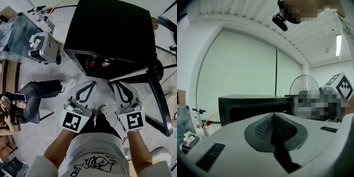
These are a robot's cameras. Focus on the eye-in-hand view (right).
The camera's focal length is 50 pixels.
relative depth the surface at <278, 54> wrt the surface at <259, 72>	0.27 metres
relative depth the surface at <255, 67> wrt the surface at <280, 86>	-0.28 metres
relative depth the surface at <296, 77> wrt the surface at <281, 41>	0.55 metres
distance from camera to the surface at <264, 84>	1.16 metres
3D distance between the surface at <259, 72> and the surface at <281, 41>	1.21 metres
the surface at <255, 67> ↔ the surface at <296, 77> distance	1.51 metres
